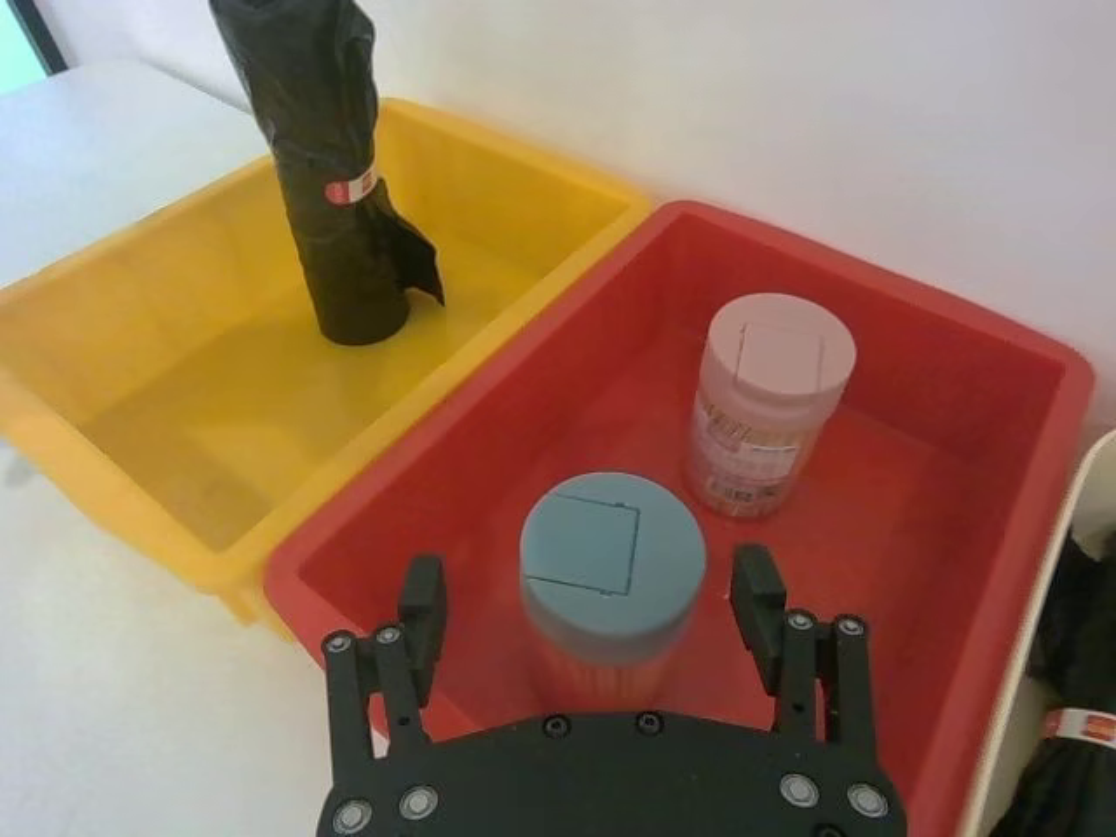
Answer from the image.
How far is the blue-grey lid at (612, 553) away from the pale pink lid at (773, 394) in inches? 3.2 inches
Could you estimate how far the blue-grey lid at (612, 553) is from the camera in inches? 7.1 inches
is the pale pink lid at (773, 394) over 4 inches wide
Write 1 for yes and 0 for no. 0
Give an estimate of the distance between the yellow plastic bin at (105, 297) and the red plastic bin at (977, 332). Use inches. 14.2 inches
